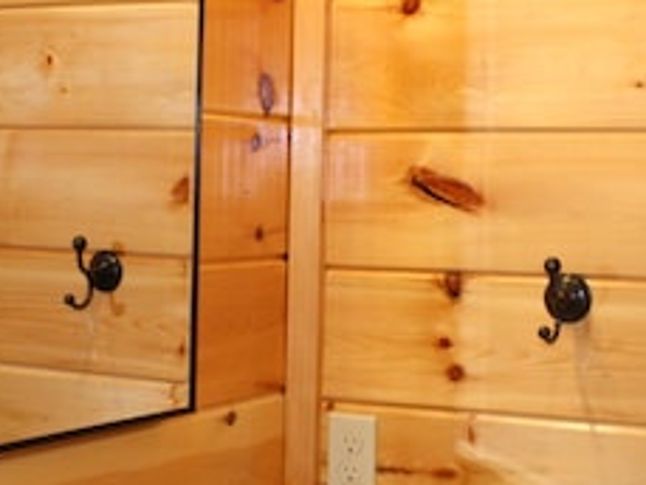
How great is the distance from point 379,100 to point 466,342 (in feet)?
1.11

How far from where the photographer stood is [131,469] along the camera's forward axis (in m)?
1.72

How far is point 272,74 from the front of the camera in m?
1.99

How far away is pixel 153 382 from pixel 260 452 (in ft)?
0.91

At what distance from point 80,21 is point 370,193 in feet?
1.67

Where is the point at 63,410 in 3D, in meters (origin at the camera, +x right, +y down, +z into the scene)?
(-0.28, 0.18, 1.60)

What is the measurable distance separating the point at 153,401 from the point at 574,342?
529mm

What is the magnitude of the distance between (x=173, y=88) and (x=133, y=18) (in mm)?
103

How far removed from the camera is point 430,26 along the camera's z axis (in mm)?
1949

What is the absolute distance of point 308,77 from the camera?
201 centimetres

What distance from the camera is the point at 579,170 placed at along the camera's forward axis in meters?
1.86

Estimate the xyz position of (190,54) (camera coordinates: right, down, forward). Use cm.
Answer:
(-16, -22, 181)

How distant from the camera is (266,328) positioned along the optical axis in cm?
198

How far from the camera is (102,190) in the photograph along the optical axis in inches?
65.7

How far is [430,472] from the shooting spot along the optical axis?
195cm

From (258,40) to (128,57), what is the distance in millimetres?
283

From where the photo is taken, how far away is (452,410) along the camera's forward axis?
1942 millimetres

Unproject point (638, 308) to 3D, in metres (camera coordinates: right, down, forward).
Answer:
(0.39, 0.08, 1.83)
